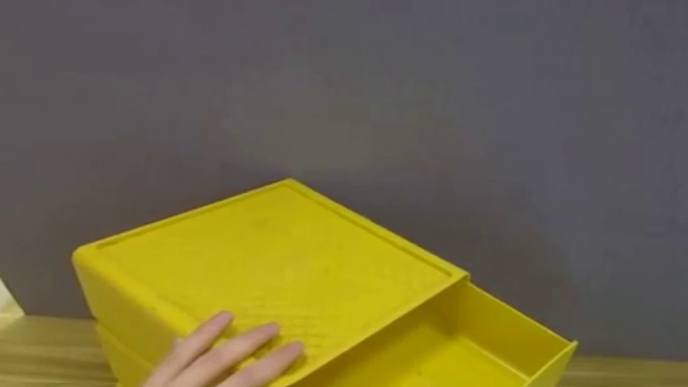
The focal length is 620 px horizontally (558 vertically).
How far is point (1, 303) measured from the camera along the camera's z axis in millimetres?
741

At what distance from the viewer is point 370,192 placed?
0.571 metres

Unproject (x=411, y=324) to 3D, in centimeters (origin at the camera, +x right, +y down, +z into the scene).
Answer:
(5.2, 11.8, 50.4)

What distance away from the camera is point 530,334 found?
0.441 metres

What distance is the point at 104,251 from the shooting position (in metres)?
0.482

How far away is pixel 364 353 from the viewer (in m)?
0.470

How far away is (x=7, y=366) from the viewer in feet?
2.267

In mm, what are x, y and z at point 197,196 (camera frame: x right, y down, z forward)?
(-121, 7, 607)

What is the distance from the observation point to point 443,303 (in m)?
0.523

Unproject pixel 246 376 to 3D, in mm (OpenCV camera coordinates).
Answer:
(-54, 115, 365)

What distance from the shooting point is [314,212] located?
1.774 ft

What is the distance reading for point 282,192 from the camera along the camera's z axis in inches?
22.47
